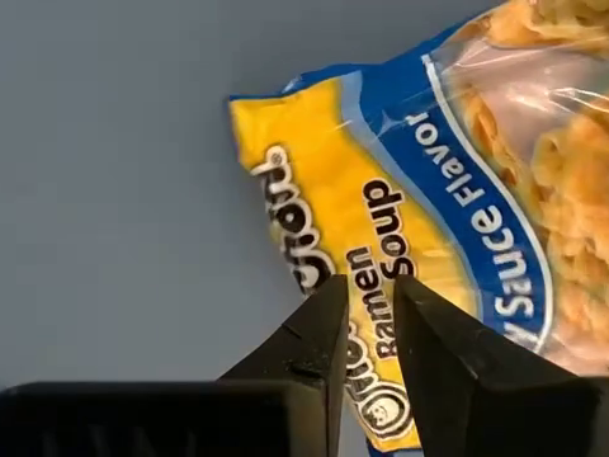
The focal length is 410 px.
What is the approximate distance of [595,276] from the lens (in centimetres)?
11.4

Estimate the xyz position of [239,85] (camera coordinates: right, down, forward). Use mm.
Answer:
(-17, -38, 113)

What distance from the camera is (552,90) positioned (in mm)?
104

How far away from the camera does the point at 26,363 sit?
17.8 cm

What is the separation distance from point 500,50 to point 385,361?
89 mm

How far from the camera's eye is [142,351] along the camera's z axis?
165 millimetres

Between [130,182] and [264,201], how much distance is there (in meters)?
0.05

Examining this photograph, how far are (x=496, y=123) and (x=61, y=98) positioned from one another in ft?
0.40

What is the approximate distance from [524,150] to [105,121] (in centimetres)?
11.8

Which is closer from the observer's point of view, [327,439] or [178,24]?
[327,439]

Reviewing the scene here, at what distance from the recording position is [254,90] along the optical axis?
0.11 metres

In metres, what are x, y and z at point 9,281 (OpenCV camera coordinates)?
(-0.107, 0.019, 0.159)

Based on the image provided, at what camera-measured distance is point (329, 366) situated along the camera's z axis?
6.3 centimetres

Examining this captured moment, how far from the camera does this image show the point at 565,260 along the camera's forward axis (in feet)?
0.37

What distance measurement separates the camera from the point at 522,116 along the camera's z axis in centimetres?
10.5

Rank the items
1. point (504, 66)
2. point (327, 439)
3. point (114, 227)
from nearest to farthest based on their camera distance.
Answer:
1. point (327, 439)
2. point (504, 66)
3. point (114, 227)

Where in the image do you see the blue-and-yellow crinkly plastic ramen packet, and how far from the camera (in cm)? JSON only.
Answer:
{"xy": [492, 202], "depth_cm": 10.9}

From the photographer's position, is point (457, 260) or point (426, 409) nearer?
point (426, 409)
